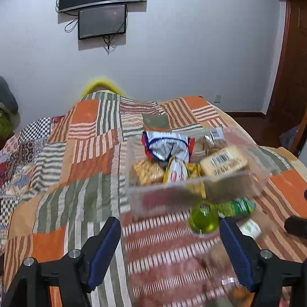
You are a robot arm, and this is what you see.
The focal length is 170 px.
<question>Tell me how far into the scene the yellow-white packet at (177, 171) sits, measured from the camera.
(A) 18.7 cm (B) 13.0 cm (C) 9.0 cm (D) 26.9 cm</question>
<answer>(D)</answer>
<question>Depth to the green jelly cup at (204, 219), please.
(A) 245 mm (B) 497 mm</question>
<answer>(A)</answer>
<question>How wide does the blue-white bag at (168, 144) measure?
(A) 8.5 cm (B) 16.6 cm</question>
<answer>(A)</answer>
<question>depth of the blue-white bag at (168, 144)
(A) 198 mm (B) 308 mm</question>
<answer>(B)</answer>
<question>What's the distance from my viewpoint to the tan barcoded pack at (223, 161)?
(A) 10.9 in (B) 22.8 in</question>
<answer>(A)</answer>
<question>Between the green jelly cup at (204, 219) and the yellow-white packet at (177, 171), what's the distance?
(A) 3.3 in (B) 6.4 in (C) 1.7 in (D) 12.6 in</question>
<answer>(A)</answer>
